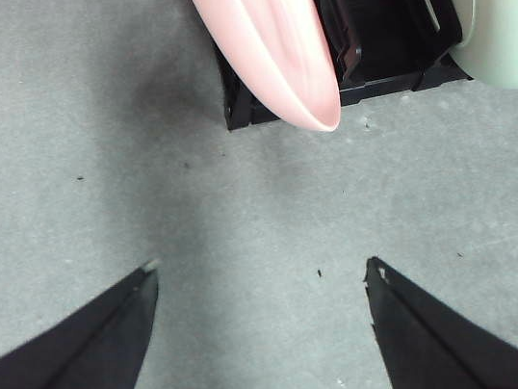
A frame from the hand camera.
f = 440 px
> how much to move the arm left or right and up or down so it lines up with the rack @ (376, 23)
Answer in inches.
3.7 in to the right, 2.2 in up.
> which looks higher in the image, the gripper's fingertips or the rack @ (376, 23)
The rack @ (376, 23).
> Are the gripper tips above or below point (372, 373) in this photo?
Above.
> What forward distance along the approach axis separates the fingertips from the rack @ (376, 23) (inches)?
~11.1 in.
